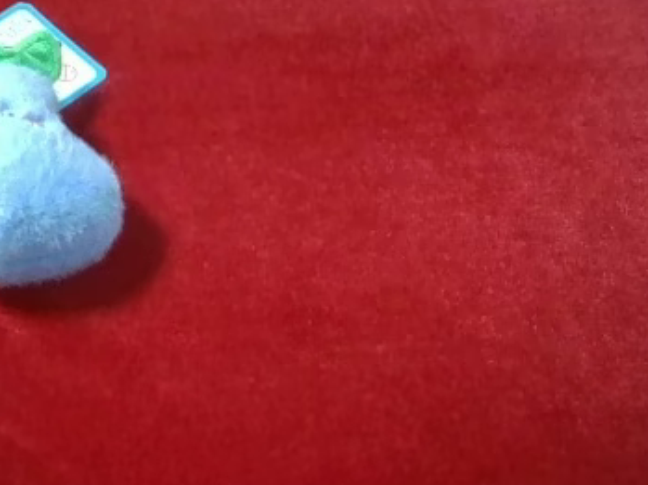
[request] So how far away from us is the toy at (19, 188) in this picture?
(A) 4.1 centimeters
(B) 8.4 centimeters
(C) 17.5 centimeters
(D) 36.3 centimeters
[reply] D
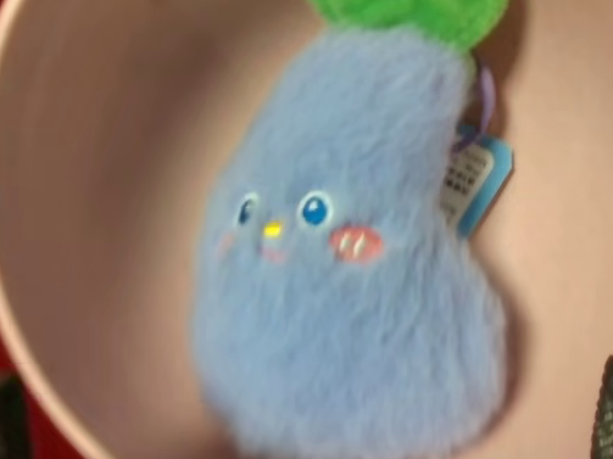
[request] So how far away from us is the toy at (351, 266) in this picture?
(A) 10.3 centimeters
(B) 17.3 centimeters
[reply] B
